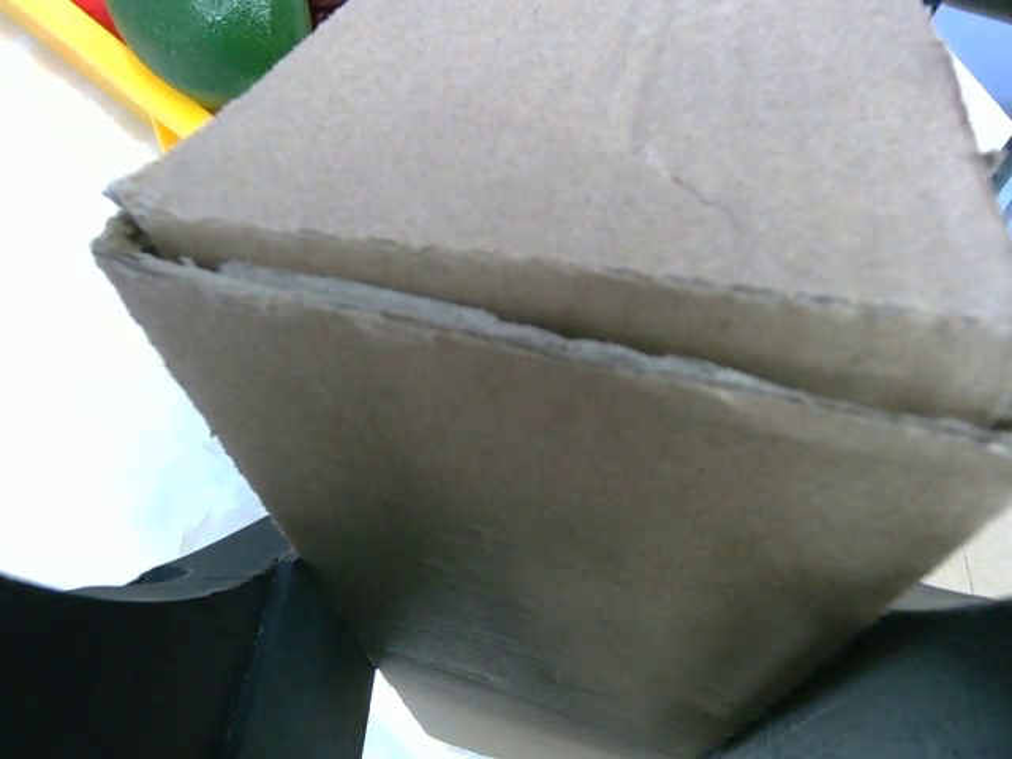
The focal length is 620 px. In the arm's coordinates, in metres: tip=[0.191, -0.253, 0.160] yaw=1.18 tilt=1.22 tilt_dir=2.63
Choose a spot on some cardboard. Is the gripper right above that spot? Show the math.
Cardboard: pixel (585, 317)
Spot straight below the gripper: (517, 460)
Offset right in the picture ≈ -0.029 m (measured in the arm's xy plane; from this camera angle, the point appears right of the landing spot)
Offset up in the picture ≈ -0.012 m (measured in the arm's xy plane; from this camera angle, the point appears above the landing spot)
Picture right, in the arm's axes = (cos(yaw), sin(yaw)) = (cos(1.18), sin(1.18)) = (0.381, 0.925)
Picture up, in the arm's axes = (-sin(yaw), cos(yaw)) = (-0.925, 0.381)
Move = offset right × picture right + offset up × picture up = -0.029 × (0.381, 0.925) + (-0.012) × (-0.925, 0.381) = (0.000, -0.031) m
Target = tip + move = (0.191, -0.253) + (0.000, -0.031) = (0.191, -0.284) m
Length of the move = √(0.000² + (-0.031)²) = 0.031 m
Lined up (within 0.02 m)? 0.031 ≥ 0.02, so no
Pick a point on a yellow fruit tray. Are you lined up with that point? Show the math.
Yellow fruit tray: pixel (152, 95)
Spot straight below the gripper: (517, 460)
Offset right in the picture ≈ -0.122 m
Offset up in the picture ≈ 0.147 m
Picture right, in the arm's axes = (cos(yaw), sin(yaw)) = (cos(1.18), sin(1.18)) = (0.381, 0.925)
Picture up, in the arm's axes = (-sin(yaw), cos(yaw)) = (-0.925, 0.381)
Move = offset right × picture right + offset up × picture up = -0.122 × (0.381, 0.925) + 0.147 × (-0.925, 0.381) = (-0.182, -0.057) m
Target = tip + move = (0.191, -0.253) + (-0.182, -0.057) = (0.009, -0.310) m
Length of the move = √((-0.182)² + (-0.057)²) = 0.191 m
Lined up (within 0.02 m)? 0.191 ≥ 0.02, so no
